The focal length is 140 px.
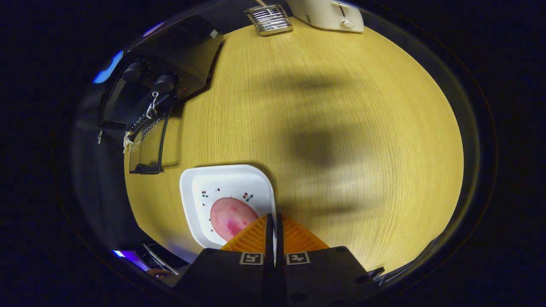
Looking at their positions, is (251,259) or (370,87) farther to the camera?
(370,87)

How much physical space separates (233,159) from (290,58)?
196mm

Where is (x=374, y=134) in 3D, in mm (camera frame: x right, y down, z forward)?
(118, -35, 136)

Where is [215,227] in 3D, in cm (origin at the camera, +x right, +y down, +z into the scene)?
(-9.3, 12.0, 17.4)

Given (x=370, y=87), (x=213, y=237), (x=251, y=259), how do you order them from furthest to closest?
(x=213, y=237)
(x=370, y=87)
(x=251, y=259)

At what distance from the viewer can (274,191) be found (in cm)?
16.4

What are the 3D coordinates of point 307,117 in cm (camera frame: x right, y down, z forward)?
(3.6, -5.6, 15.7)

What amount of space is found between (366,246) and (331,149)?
17.2 centimetres

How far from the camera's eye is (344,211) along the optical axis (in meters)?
0.143

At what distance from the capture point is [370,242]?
5.07 inches

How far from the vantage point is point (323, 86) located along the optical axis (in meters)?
0.151

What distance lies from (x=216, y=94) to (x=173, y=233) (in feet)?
1.257

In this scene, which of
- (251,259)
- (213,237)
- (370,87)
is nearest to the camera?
(251,259)

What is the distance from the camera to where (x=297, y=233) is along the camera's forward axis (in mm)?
103

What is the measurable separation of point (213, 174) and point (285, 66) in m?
0.206

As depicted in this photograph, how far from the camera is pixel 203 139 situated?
193mm

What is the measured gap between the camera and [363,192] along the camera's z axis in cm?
13.8

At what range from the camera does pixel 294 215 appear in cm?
15.8

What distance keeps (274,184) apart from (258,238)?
8.1cm

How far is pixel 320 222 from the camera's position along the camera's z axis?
149mm

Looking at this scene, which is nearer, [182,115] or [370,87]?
[370,87]

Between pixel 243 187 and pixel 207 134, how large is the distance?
0.107 metres

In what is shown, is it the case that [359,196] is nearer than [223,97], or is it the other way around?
[359,196]
